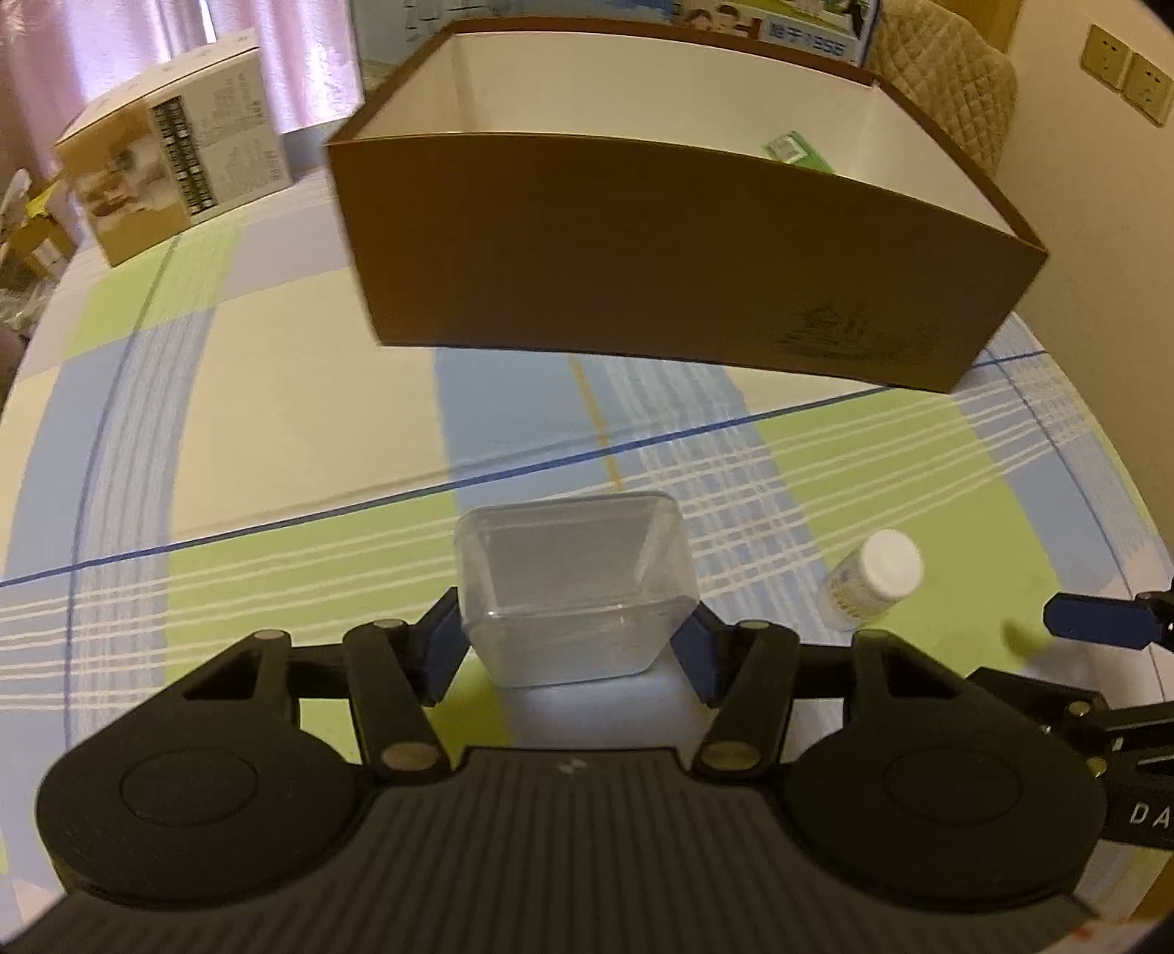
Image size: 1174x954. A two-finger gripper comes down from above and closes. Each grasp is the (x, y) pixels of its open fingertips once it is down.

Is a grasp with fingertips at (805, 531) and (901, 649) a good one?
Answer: Yes

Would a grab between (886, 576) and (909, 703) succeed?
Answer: No

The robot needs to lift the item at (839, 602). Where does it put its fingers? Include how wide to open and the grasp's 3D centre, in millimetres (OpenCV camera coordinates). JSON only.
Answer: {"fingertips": [[824, 542], [884, 640]], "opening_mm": 49, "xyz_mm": [115, 50, 198]}

